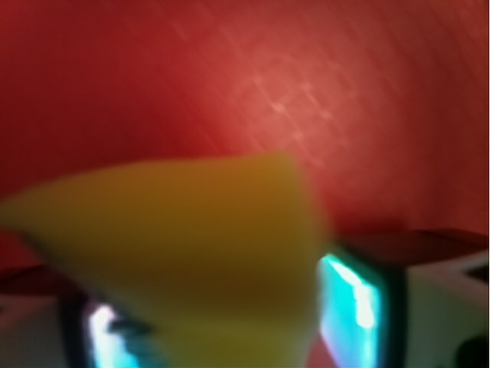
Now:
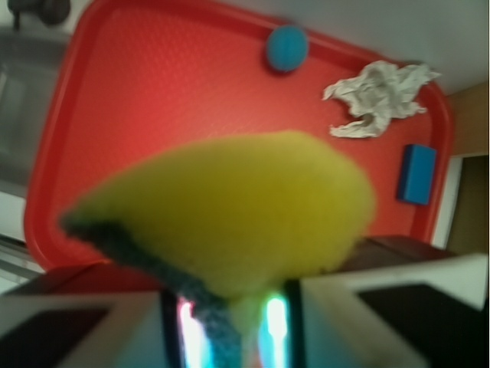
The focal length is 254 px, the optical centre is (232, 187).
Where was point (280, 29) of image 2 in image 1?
out of view
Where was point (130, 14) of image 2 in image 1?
out of view
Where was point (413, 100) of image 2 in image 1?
out of view
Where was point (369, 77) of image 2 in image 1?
out of view
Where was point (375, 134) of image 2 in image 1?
out of view
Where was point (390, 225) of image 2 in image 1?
out of view
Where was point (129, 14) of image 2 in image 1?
out of view
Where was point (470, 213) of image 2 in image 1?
out of view
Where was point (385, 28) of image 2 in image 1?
out of view
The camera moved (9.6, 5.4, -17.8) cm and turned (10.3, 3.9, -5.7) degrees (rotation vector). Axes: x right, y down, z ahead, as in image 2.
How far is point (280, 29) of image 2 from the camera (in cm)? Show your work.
In image 1: out of view, so can't triangulate
Depth by eye ≈ 23.3 cm
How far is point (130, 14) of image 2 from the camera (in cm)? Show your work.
In image 1: out of view, so can't triangulate
Depth by eye ≈ 25.0 cm
